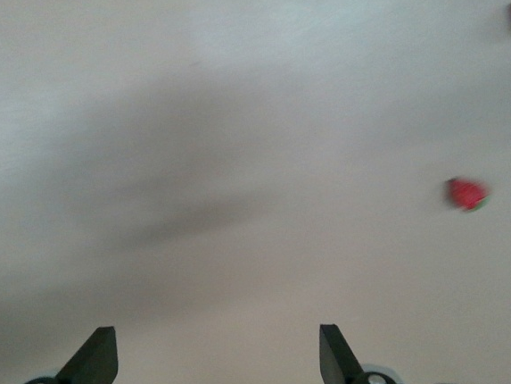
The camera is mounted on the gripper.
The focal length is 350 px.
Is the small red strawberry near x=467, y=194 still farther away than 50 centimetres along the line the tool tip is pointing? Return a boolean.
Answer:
false
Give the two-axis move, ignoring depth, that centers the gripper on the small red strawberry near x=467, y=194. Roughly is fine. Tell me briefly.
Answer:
Approximately 25 centimetres right and 5 centimetres up.
